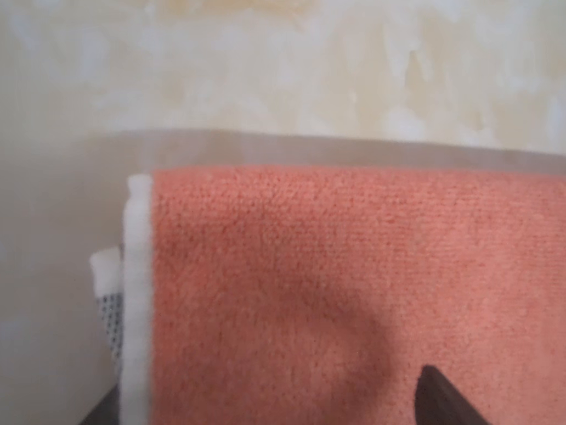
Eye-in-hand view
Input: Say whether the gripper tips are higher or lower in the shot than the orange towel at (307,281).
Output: lower
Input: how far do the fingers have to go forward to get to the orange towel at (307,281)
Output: 0.7 cm
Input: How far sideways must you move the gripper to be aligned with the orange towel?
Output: 0.7 cm to the right
